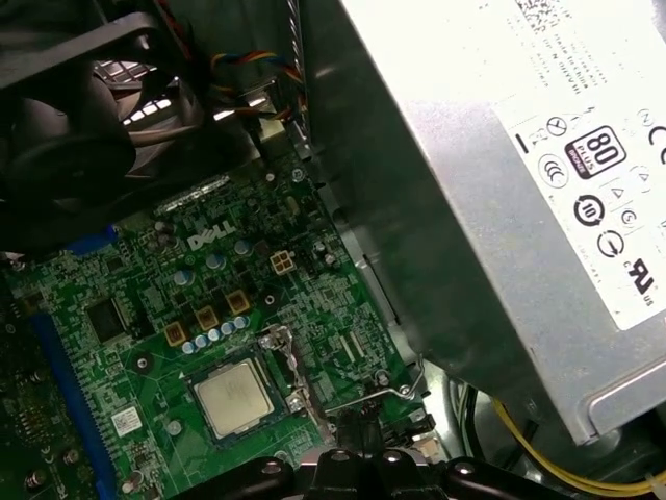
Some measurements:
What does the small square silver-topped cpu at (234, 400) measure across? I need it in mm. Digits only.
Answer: 33
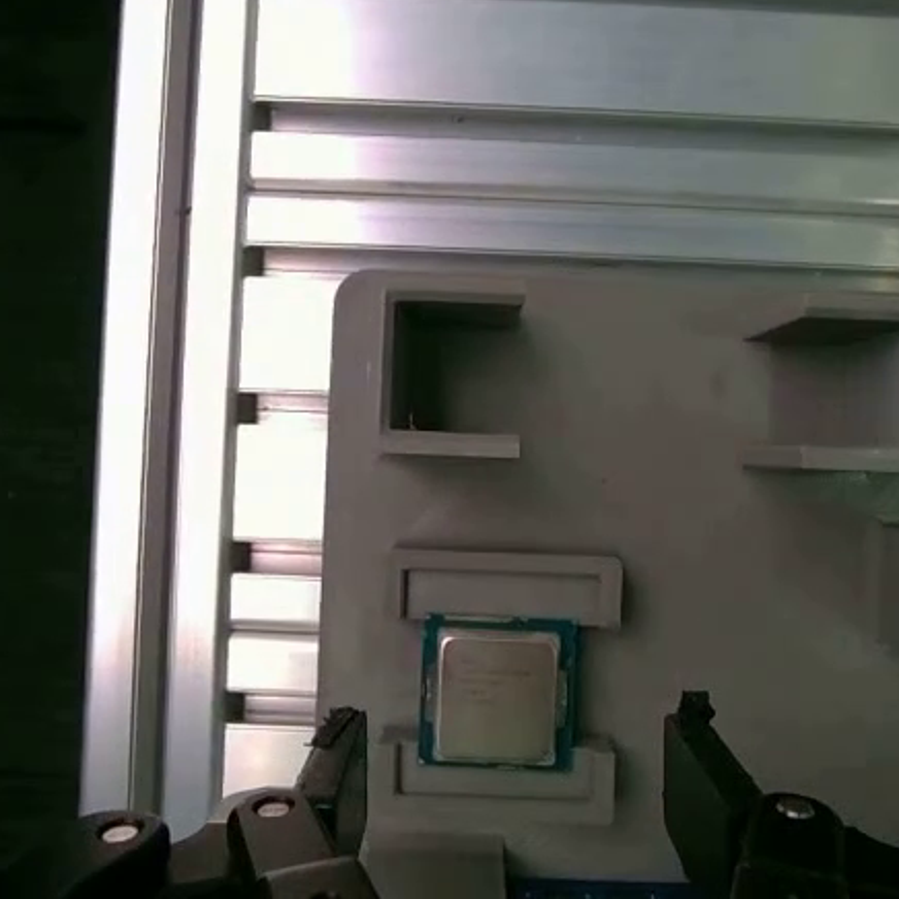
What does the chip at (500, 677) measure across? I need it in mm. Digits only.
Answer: 37
